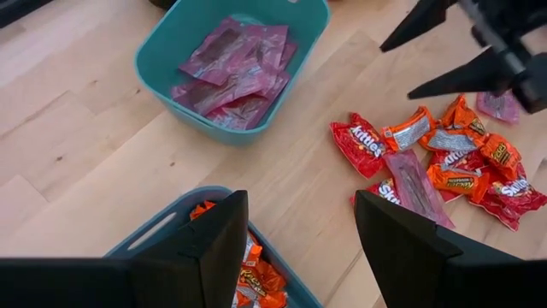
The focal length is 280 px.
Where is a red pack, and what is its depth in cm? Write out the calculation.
Location: (357, 139)
Edges: (345, 123), (380, 169)
Apparent size = sqrt((380 - 345)^2 + (169 - 123)^2) = 58 px
Physical size ≈ 7.3 cm
Distance from the camera = focal length * physical size / apparent size = 280 * 7.3 / 58 = 35.2 cm
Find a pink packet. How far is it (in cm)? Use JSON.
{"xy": [416, 192], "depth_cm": 34.7}
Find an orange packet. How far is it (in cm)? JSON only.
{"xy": [502, 154], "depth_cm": 37.1}
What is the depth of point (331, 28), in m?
0.414
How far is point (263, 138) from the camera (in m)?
0.345
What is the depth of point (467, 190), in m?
0.348
